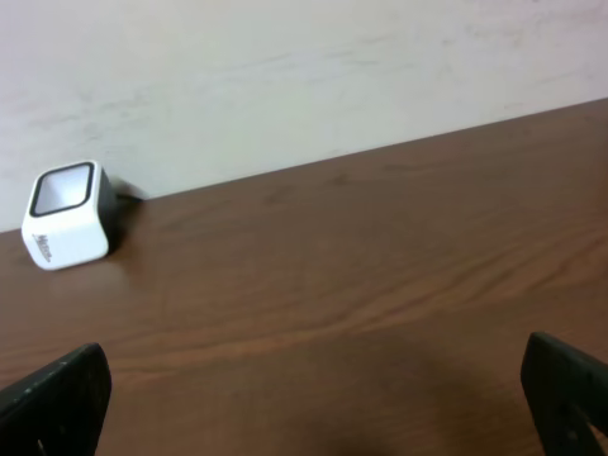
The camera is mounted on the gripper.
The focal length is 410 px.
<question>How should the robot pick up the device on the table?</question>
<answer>Gently grip it by its sides</answer>
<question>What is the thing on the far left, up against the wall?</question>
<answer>A white boxy device with a dark panel</answer>
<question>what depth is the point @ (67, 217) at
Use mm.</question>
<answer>I'd estimate 462mm.</answer>
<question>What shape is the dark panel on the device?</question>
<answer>A square with rounded corners</answer>
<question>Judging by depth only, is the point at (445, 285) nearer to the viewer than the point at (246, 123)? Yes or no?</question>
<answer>Yes</answer>
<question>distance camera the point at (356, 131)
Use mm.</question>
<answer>That's 589mm.</answer>
